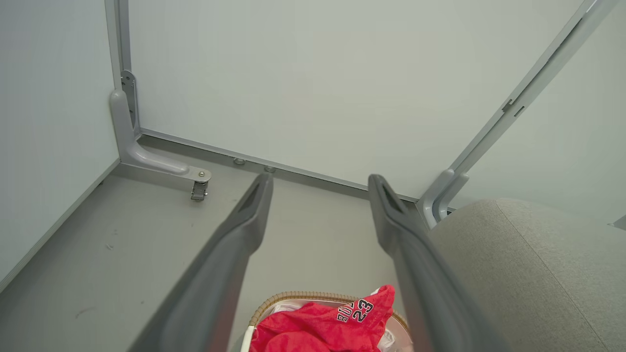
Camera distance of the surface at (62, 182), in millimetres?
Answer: Its depth is about 417 millimetres.
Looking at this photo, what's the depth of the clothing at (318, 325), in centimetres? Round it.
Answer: Around 39 centimetres.
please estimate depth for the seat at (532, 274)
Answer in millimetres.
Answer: 413 millimetres.
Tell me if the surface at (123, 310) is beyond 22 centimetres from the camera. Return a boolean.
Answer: True
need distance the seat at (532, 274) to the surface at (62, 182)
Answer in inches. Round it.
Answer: About 35 inches, straight-line.
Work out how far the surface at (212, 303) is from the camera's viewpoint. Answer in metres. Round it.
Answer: Approximately 0.06 metres.
